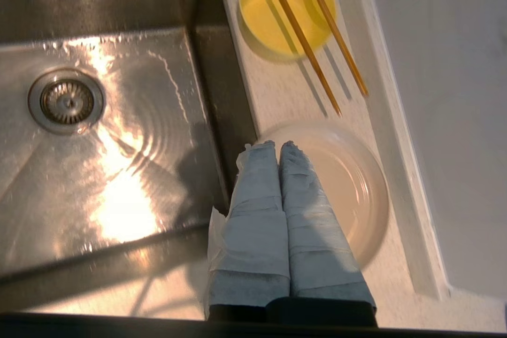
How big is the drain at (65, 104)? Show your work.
Physical span: about 12.0 cm
Endpoints: (65, 69), (65, 134)
Apparent span = 134 - 69 = 65 px
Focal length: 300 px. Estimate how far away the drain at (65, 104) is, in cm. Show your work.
Depth = focal length * physical span / apparent span = 300 * 12.0 / 65 = 55.4 cm
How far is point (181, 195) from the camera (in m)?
0.566
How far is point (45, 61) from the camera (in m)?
0.539
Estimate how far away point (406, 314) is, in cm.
39.5
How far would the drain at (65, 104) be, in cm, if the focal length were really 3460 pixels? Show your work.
Depth = focal length * physical span / apparent span = 3460 * 12.0 / 65 = 638.8 cm
